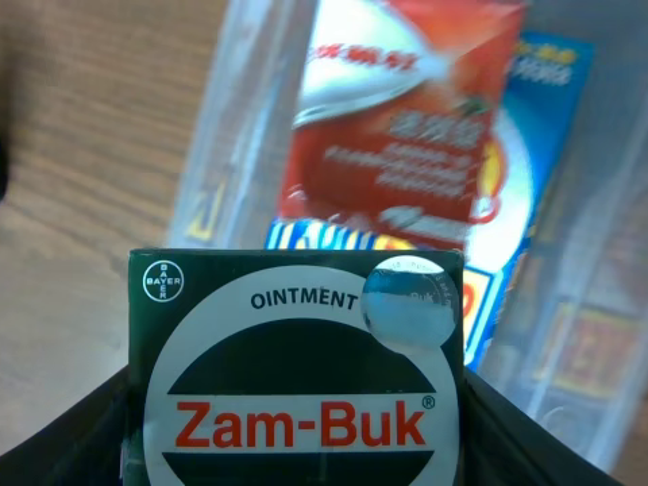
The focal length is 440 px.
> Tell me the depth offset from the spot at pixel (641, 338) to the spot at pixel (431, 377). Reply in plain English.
Close to -5.2 inches.
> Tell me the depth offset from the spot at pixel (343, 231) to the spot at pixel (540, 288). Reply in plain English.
Close to 2.3 inches.
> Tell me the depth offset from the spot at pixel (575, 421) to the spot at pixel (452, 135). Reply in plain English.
Close to -2.8 inches.
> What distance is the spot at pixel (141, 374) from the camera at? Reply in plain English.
It's about 2.9 inches away.
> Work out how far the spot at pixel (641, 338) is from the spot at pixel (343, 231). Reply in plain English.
Just about 6.3 inches.
